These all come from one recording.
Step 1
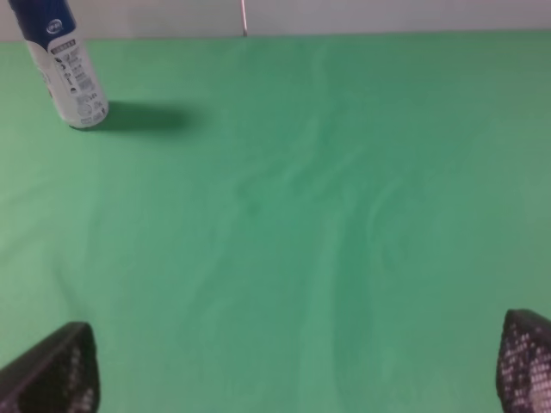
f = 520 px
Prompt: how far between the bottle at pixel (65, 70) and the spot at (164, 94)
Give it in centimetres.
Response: ~11.8cm

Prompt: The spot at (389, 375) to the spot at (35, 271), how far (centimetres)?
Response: ~29.1cm

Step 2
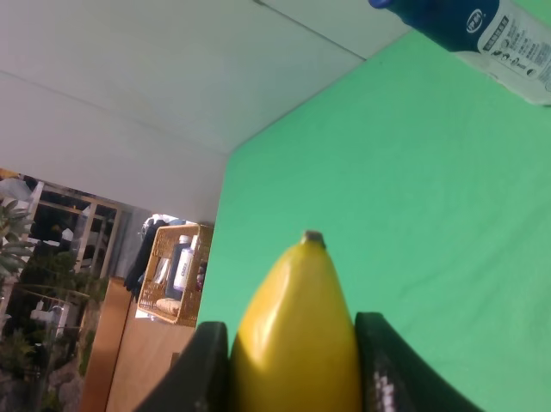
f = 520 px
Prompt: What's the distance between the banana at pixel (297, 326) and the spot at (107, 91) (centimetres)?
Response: ~74.0cm

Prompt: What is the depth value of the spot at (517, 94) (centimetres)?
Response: ~40.2cm

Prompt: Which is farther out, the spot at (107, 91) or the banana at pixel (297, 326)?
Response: the spot at (107, 91)

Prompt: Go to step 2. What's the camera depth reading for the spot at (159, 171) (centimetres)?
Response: ~100.1cm

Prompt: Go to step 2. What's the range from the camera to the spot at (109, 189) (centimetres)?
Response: ~109.5cm

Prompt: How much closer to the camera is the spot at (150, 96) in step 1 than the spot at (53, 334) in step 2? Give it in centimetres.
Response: 256.7cm

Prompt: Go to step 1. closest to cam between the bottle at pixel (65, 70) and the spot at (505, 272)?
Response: the spot at (505, 272)

